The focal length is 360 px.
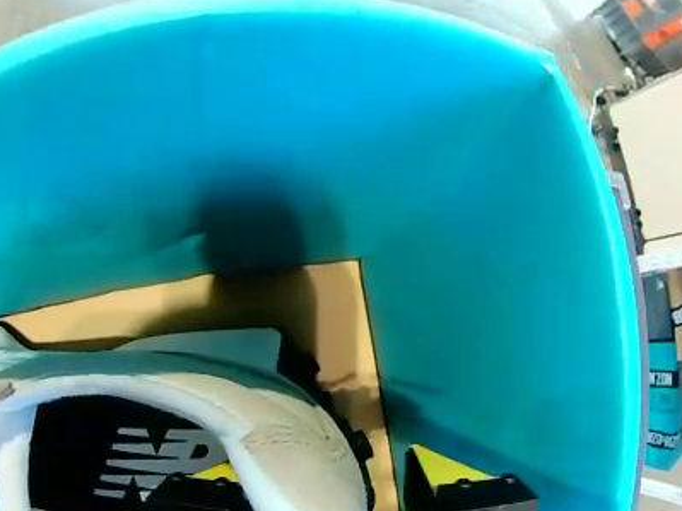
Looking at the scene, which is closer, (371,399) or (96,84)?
(96,84)

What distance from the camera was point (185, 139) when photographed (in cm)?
6.6

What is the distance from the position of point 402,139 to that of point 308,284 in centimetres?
10.6

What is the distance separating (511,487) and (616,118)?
234.1 cm

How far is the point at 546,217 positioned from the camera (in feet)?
0.229

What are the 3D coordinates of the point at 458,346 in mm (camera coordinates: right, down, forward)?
(38, 28, 108)

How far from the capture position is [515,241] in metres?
0.080

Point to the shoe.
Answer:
(117, 407)

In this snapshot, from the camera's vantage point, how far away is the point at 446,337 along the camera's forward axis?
11.5 cm

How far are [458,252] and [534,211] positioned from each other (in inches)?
1.28

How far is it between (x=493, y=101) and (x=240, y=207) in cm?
7.3

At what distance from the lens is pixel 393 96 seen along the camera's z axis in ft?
0.220

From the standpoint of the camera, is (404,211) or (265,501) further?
(404,211)

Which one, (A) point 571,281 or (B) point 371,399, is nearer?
(A) point 571,281

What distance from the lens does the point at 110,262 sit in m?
0.113

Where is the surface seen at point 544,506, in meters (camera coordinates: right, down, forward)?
(0.056, 0.066, 0.068)

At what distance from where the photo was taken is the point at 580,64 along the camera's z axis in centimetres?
183.6

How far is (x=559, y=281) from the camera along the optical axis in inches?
2.66
